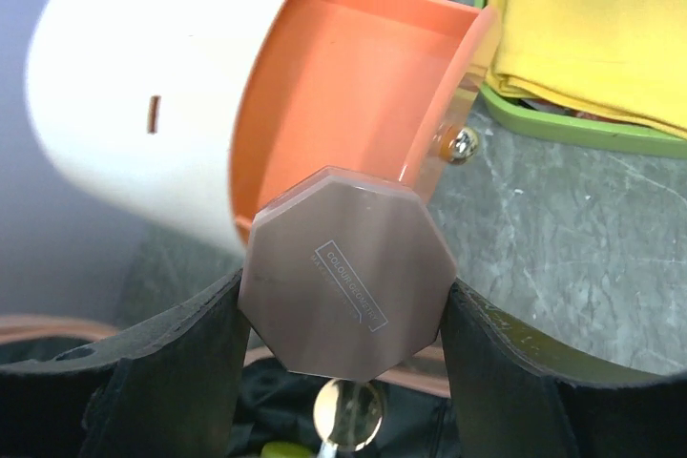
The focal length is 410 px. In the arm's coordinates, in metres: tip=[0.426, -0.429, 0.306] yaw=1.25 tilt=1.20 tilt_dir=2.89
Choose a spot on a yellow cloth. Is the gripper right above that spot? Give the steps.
Yellow cloth: at (656, 64)
Going straight down, the gripper lands at: (348, 279)
Gap right in the picture ≈ 0.218 m
Gap up in the picture ≈ 0.209 m
Picture right, in the arm's axes = (cos(yaw), sin(yaw)) = (cos(1.25), sin(1.25)) = (0.315, 0.949)
Picture up, in the arm's axes = (-sin(yaw), cos(yaw)) = (-0.949, 0.315)
Move = gap right × picture right + gap up × picture up = 0.218 × (0.315, 0.949) + 0.209 × (-0.949, 0.315) = (-0.130, 0.273) m
Target = tip + move = (0.426, -0.429) + (-0.130, 0.273) = (0.296, -0.156) m
Length of the move = √((-0.130)² + 0.273²) = 0.302 m
Lined up (within 0.02 m)? 0.302 ≥ 0.02, so no
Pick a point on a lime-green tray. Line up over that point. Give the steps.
Lime-green tray: at (564, 129)
Going straight down, the gripper lands at: (348, 279)
Gap right in the picture ≈ 0.150 m
Gap up in the picture ≈ 0.176 m
Picture right, in the arm's axes = (cos(yaw), sin(yaw)) = (cos(1.25), sin(1.25)) = (0.315, 0.949)
Picture up, in the arm's axes = (-sin(yaw), cos(yaw)) = (-0.949, 0.315)
Move = gap right × picture right + gap up × picture up = 0.150 × (0.315, 0.949) + 0.176 × (-0.949, 0.315) = (-0.120, 0.198) m
Target = tip + move = (0.426, -0.429) + (-0.120, 0.198) = (0.306, -0.231) m
Length of the move = √((-0.120)² + 0.198²) = 0.232 m
Lined up to begin with (within 0.02 m)? 0.232 ≥ 0.02, so no
